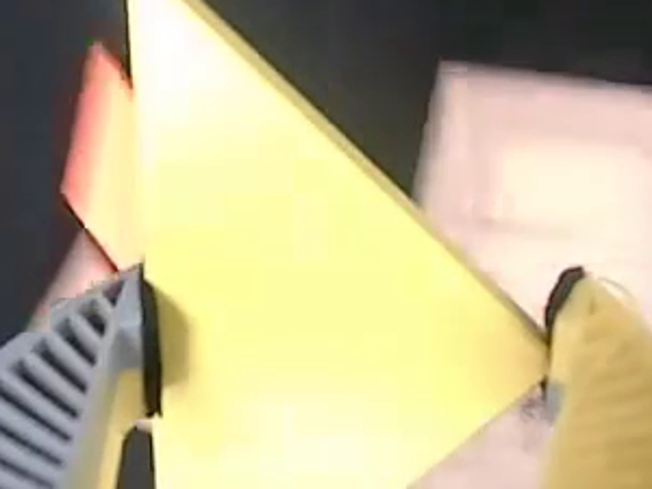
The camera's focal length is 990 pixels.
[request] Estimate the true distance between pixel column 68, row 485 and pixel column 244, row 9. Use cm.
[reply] about 12.5 cm
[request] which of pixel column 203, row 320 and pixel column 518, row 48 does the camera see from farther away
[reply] pixel column 518, row 48
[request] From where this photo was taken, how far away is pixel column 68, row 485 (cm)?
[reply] about 9.2 cm
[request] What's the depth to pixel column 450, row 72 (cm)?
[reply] about 20.4 cm
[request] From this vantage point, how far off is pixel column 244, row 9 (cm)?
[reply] about 19.6 cm
